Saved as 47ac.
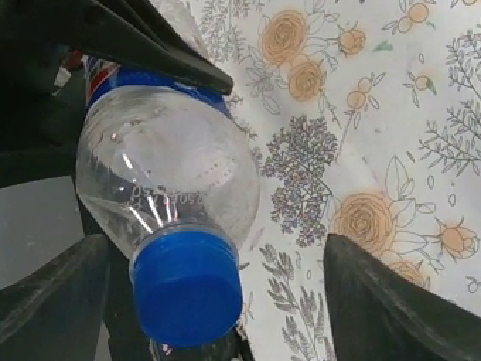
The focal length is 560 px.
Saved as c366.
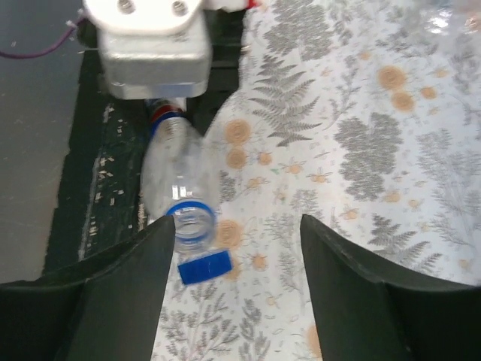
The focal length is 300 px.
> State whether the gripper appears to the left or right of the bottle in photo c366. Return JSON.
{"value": "right"}
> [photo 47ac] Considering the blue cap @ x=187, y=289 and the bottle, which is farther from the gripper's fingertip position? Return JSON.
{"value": "bottle"}
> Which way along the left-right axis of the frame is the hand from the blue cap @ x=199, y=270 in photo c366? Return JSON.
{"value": "right"}
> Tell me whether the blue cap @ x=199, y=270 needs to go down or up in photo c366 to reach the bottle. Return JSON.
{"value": "up"}
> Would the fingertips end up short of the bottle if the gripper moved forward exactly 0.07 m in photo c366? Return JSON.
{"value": false}
